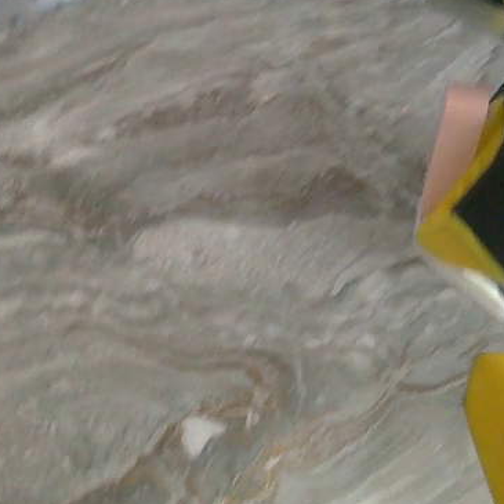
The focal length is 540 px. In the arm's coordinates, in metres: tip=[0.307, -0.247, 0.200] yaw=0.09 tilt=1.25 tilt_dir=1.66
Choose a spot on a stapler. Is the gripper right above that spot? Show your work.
Stapler: at (457, 145)
Going straight down, the gripper lands: below the image
Error right in the image ≈ 0.095 m
Error up in the image ≈ 0.119 m
Image right, in the arm's axes = (cos(yaw), sin(yaw)) = (cos(0.09), sin(0.09)) = (0.996, 0.090)
Image up, in the arm's axes = (-sin(yaw), cos(yaw)) = (-0.090, 0.996)
Move = error right · image right + error up · image up = 0.095 · (0.996, 0.090) + 0.119 · (-0.090, 0.996) = (0.084, 0.127) m
Goal = tip + move = (0.307, -0.247) + (0.084, 0.127) = (0.391, -0.120) m
Length of the move = √(0.084² + 0.127²) = 0.152 m
Lined up (within 0.02 m)? 0.152 ≥ 0.02, so no
